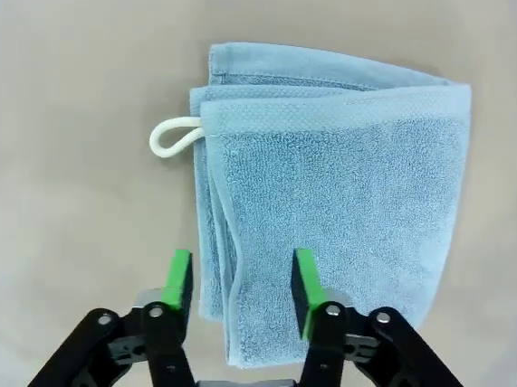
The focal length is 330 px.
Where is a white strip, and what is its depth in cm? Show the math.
Position in the image: (180, 122)
Opposite edges: (171, 119), (181, 150)
Size in pixels = √((181 − 171)² + (150 − 119)²) = 33 px
Real size ≈ 1.9 cm
Distance from the camera = focal length × real size ÷ size in pixels = 330 × 1.9 ÷ 33 = 19.0 cm
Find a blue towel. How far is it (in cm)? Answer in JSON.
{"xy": [330, 154], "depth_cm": 17.7}
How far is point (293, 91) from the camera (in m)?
0.17
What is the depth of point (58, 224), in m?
0.21
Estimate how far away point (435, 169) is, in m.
0.17
